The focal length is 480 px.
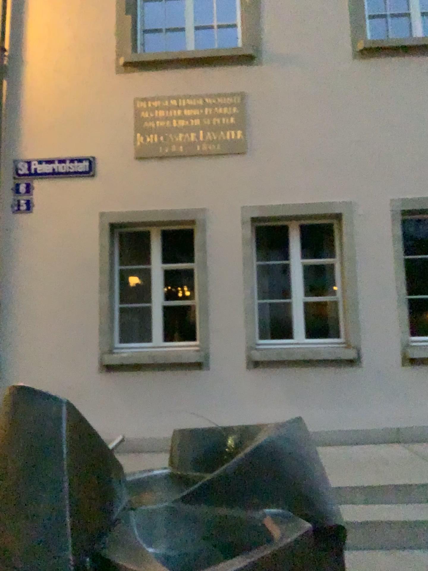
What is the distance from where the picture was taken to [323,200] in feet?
15.5

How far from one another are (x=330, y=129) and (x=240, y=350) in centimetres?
243

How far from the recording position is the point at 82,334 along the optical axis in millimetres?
4734

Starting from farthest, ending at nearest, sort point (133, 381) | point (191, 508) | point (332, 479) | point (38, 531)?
1. point (133, 381)
2. point (332, 479)
3. point (191, 508)
4. point (38, 531)

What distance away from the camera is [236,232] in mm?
4773

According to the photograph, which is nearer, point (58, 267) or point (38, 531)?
point (38, 531)

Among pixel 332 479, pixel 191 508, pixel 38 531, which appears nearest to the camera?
pixel 38 531

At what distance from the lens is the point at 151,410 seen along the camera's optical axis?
15.1 ft

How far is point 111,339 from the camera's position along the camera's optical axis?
4.84 metres

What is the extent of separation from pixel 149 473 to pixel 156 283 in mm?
3051

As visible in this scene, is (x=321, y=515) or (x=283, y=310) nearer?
(x=321, y=515)

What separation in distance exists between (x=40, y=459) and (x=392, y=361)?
3892 millimetres

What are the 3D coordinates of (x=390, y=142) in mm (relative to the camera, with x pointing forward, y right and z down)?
(4816, 1787, -1378)

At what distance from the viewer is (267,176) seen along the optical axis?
15.8 ft

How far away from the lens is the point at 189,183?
4.86 m

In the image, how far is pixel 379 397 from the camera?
14.7 feet

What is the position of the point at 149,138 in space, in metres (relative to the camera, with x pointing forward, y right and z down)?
(4.95, -0.66, -1.46)

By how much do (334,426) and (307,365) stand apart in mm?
598

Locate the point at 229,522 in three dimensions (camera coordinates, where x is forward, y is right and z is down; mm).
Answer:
(1510, 52, 768)

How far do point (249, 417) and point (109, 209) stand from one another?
2486mm

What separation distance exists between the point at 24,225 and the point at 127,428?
231 centimetres

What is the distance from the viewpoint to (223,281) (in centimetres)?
470

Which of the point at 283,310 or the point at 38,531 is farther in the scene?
the point at 283,310
